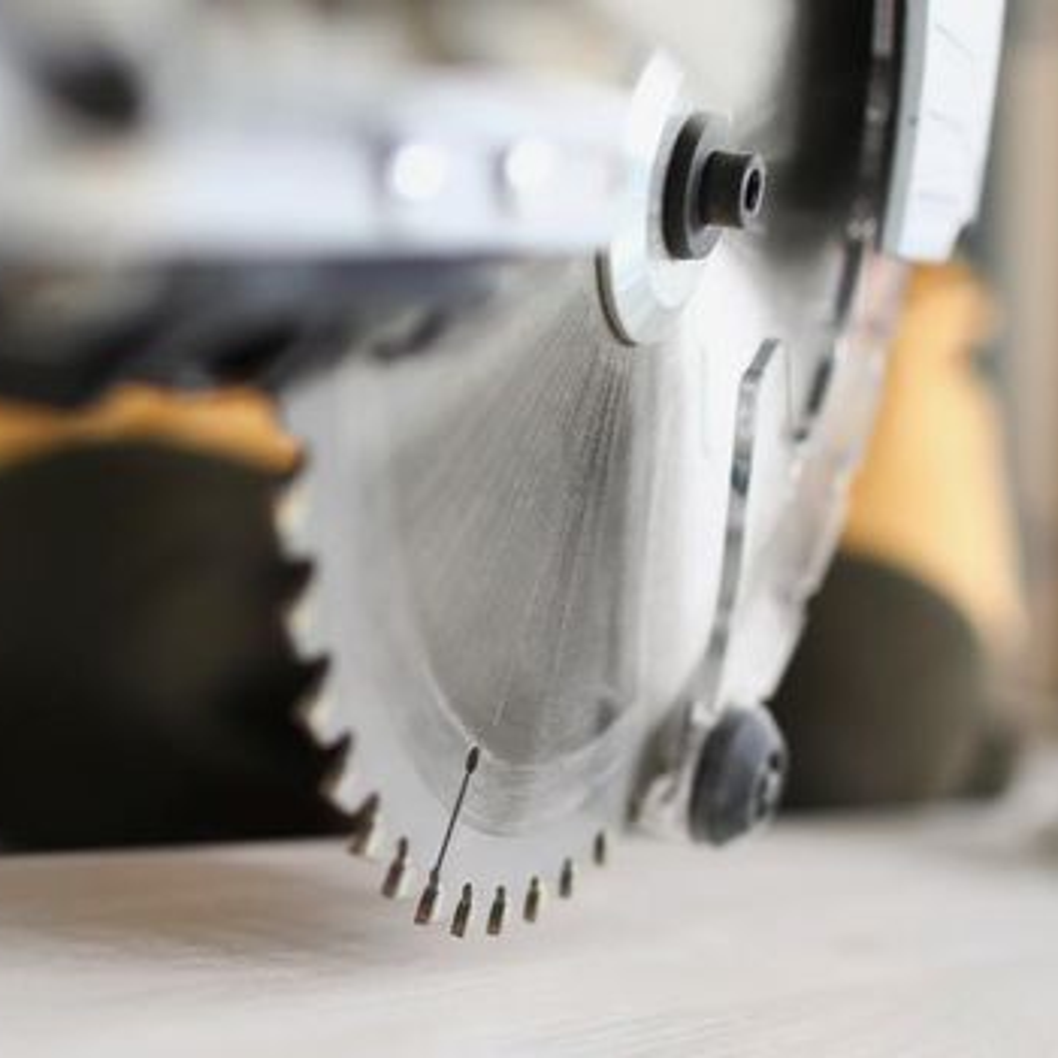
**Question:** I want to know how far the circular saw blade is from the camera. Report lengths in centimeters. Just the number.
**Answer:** 67.1

